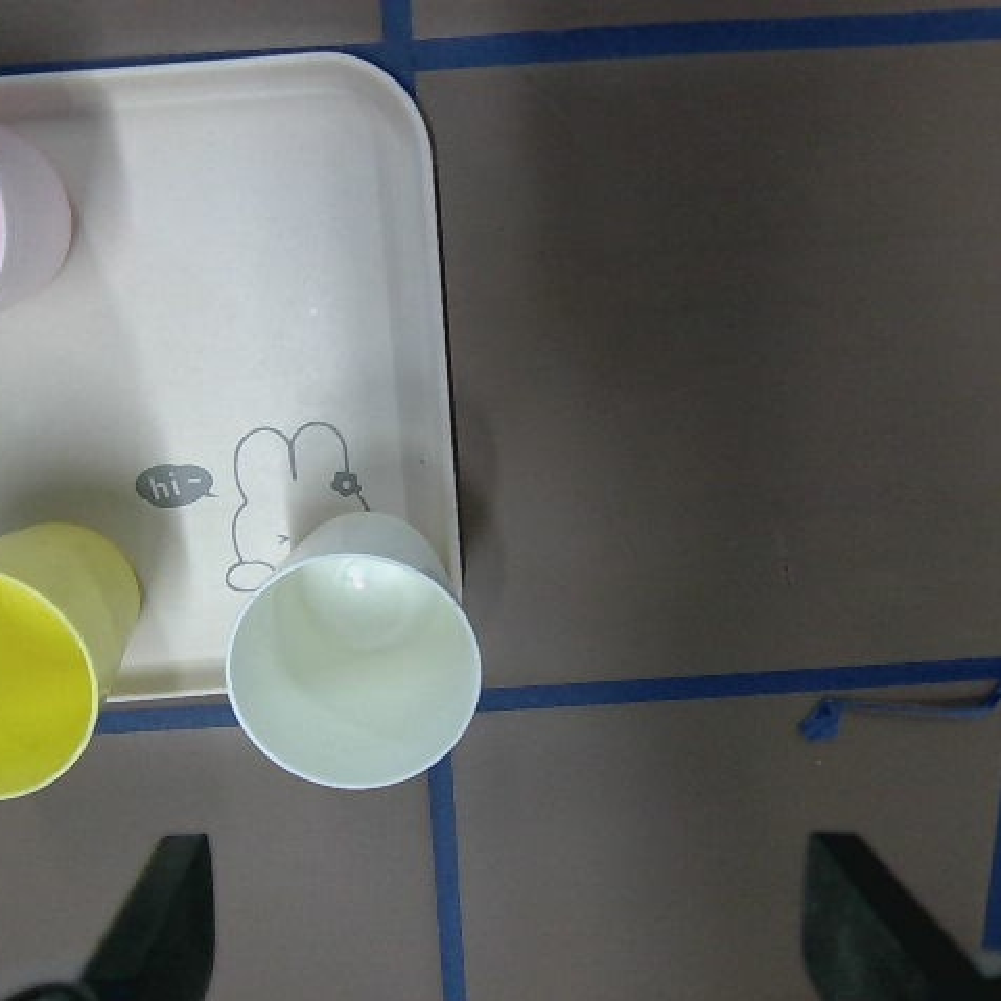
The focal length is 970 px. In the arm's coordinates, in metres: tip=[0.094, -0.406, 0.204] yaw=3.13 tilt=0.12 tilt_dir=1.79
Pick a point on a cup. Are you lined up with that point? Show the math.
Cup: at (350, 648)
Going straight down, the gripper lands at: (463, 537)
Gap right in the image ~ -0.044 m
Gap up in the image ~ -0.046 m
Image right, in the arm's axes = (cos(yaw), sin(yaw)) = (cos(3.13), sin(3.13)) = (-1.000, 0.012)
Image up, in the arm's axes = (-sin(yaw), cos(yaw)) = (-0.012, -1.000)
Move = gap right * image right + gap up * image up = -0.044 * (-1.000, 0.012) + (-0.046) * (-0.012, -1.000) = (0.045, 0.045) m
Target = tip + move = (0.094, -0.406) + (0.045, 0.045) = (0.139, -0.361) m
Length of the move = sqrt(0.045**2 + 0.045**2) = 0.064 m
Lined up (within 0.02 m)? 0.064 >= 0.02, so no
